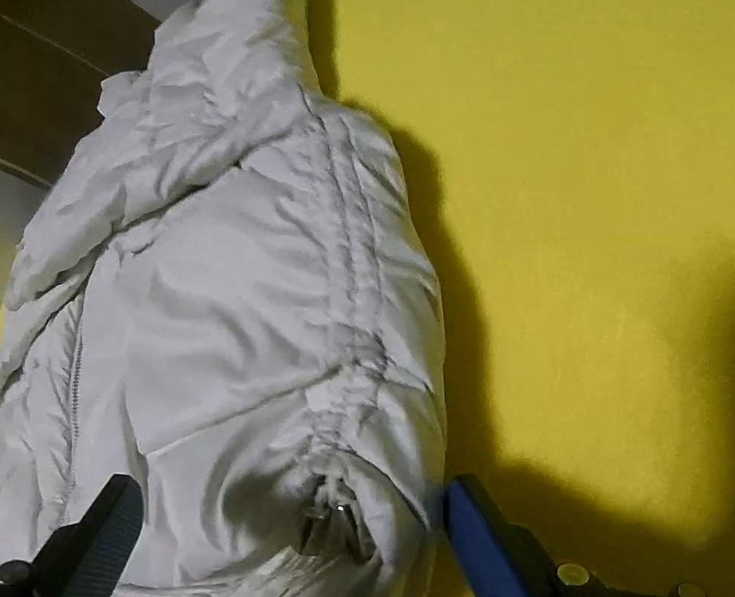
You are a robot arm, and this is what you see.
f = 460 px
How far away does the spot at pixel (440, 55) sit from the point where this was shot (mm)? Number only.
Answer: 217
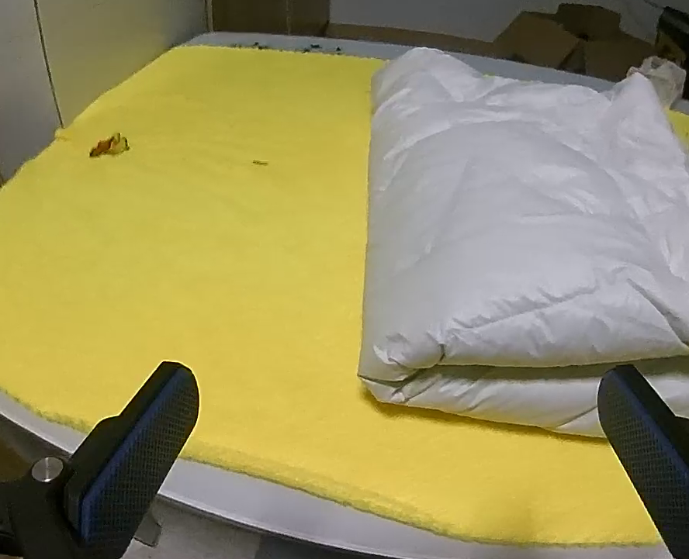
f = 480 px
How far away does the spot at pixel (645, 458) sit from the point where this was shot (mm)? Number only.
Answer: 77
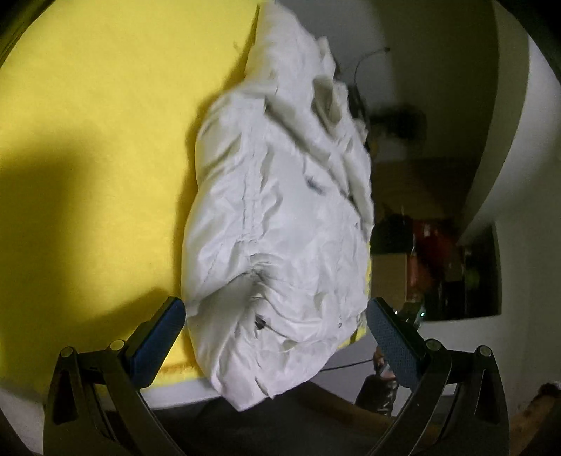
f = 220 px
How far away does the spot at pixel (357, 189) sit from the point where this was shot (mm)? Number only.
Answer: 379
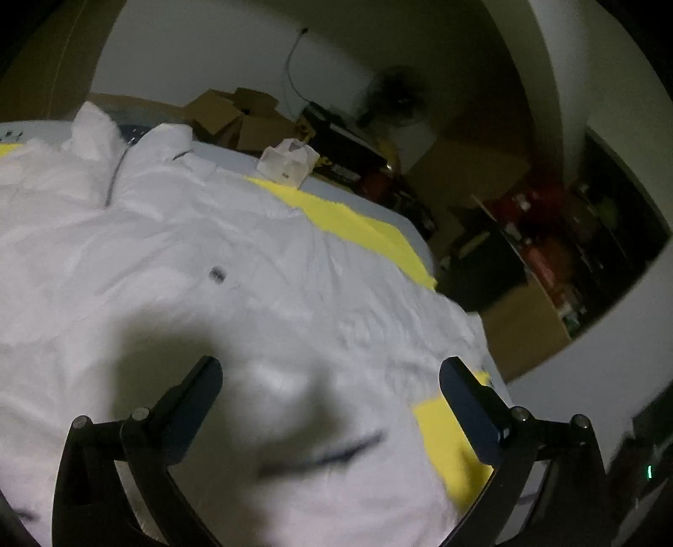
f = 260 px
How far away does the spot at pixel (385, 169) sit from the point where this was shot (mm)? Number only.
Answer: 1771
